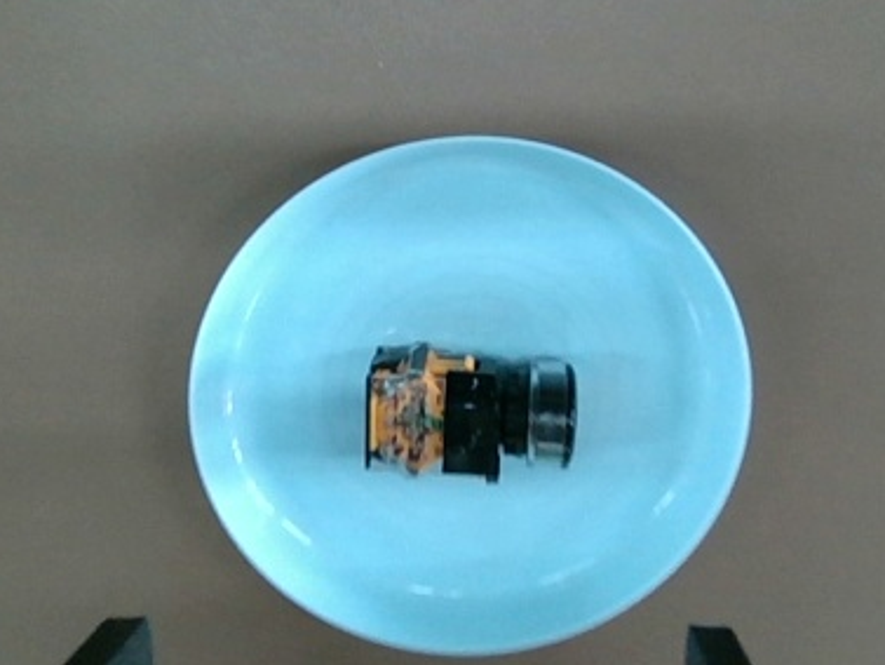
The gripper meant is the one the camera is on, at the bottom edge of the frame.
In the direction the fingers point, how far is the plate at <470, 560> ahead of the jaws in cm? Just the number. 16.2
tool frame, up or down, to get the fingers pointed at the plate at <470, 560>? down
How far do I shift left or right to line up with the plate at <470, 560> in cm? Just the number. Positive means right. +0.6
